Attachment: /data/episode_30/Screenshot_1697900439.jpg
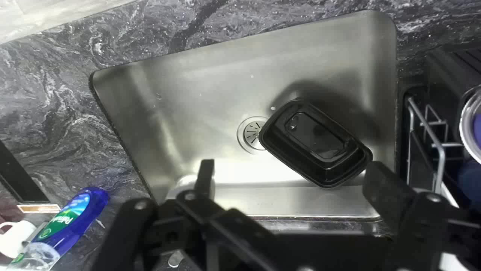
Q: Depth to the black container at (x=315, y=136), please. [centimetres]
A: ~62.8 cm
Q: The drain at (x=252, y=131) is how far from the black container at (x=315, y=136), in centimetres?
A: ~15.3 cm
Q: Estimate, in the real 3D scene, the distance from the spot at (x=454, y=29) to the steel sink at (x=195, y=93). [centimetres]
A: ~48.4 cm
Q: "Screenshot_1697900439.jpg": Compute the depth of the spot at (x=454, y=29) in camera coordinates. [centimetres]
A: ~33.7 cm
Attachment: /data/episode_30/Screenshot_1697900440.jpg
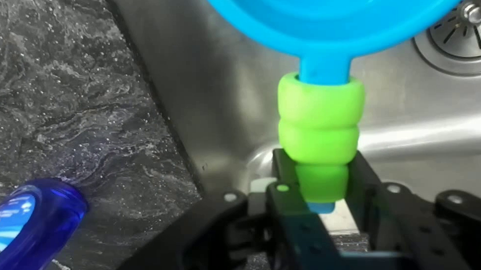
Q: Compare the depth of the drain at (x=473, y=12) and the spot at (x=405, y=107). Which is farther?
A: the spot at (x=405, y=107)
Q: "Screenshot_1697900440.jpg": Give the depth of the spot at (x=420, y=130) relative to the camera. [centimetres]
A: ~38.6 cm
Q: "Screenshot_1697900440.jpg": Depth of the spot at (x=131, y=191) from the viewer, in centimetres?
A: ~35.2 cm
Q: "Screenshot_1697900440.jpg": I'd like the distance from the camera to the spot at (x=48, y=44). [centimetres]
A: ~28.3 cm
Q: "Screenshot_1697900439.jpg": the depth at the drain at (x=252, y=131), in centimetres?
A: ~68.0 cm
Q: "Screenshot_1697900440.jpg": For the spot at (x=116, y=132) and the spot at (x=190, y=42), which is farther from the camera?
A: the spot at (x=190, y=42)
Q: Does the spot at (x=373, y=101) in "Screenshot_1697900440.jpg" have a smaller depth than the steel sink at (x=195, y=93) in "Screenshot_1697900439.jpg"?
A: yes
